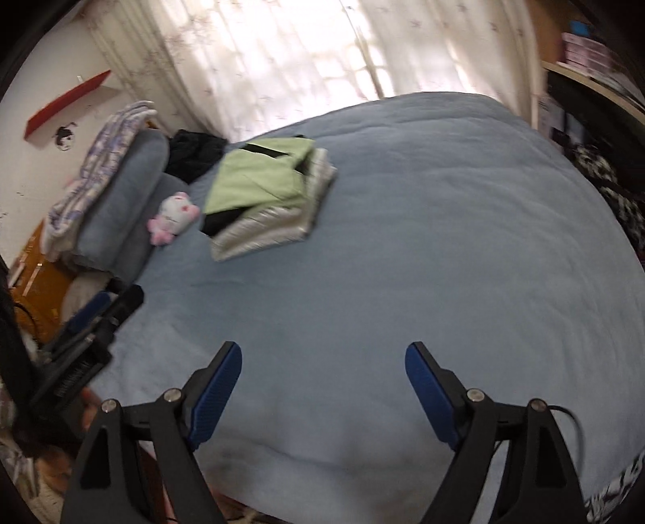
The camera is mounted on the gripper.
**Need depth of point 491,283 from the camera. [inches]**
Roughly 12.6 inches.

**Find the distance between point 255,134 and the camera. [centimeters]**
It's roughly 128.7 centimeters from the lens.

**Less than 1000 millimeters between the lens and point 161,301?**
Yes.

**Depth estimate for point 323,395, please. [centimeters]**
31.3 centimeters from the camera.

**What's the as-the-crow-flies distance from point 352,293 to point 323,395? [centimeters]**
About 16.8 centimeters, straight-line.

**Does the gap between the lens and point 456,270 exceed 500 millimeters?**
No.

